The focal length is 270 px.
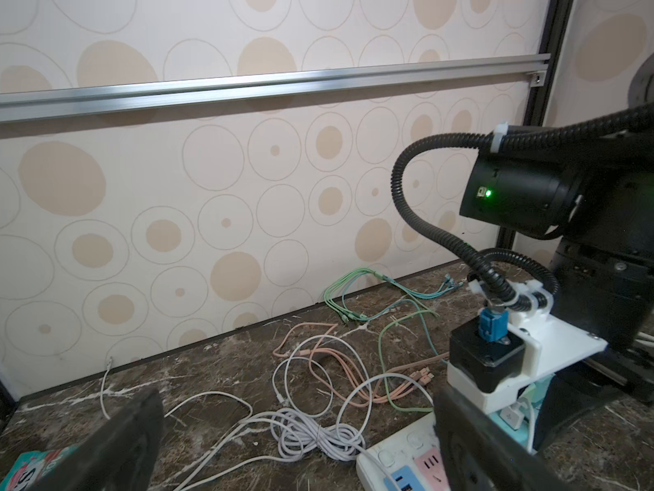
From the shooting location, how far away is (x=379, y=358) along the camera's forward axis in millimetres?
486

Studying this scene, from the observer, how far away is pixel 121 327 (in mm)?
481

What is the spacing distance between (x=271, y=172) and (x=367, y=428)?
16.54 inches

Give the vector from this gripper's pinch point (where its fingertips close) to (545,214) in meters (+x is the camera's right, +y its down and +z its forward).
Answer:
(0.163, -0.071, 0.116)

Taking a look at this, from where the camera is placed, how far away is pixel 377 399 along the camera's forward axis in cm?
41.3

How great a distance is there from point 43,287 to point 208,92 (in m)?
0.40

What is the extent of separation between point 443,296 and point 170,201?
1.926 ft

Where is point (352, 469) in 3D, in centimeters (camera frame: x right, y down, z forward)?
(2.9, 25.3, 33.7)

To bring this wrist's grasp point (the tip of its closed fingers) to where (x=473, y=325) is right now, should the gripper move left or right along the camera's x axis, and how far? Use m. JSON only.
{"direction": "right", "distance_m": 0.110}

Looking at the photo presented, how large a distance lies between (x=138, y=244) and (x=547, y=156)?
0.55m

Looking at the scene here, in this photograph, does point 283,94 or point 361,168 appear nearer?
point 283,94

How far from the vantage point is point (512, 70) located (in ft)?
2.08

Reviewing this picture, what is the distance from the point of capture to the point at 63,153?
0.36 m

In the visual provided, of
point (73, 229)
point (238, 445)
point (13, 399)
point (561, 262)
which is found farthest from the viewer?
point (13, 399)

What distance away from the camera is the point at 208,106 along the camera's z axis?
0.43 metres

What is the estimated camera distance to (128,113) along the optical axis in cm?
38.5

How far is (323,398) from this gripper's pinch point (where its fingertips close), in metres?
0.37

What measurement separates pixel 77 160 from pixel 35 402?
0.38 m

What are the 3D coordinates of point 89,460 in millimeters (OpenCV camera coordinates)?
(-55, 46, 57)

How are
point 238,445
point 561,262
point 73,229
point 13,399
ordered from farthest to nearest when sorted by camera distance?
1. point 13,399
2. point 73,229
3. point 238,445
4. point 561,262

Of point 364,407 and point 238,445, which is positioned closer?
point 238,445

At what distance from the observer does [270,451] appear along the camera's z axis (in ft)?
1.16

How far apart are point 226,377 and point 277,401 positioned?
10.4 cm

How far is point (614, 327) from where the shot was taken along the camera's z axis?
0.20 meters

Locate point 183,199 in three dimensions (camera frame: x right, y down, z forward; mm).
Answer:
(-256, -76, 463)

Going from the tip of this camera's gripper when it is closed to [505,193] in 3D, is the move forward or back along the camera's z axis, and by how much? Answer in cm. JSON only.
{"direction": "forward", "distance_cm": 12.7}

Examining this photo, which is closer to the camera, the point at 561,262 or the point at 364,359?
the point at 561,262
